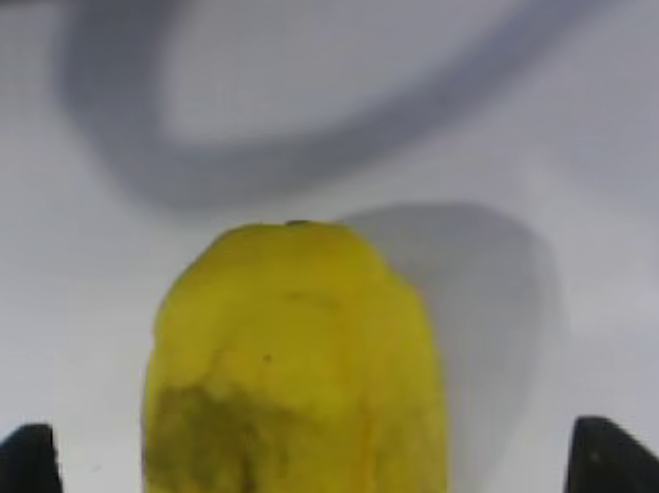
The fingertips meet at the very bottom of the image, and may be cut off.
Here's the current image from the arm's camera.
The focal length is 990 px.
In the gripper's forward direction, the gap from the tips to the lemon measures 1.2 cm.
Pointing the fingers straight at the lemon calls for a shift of 0.1 cm to the left and 0.4 cm up.
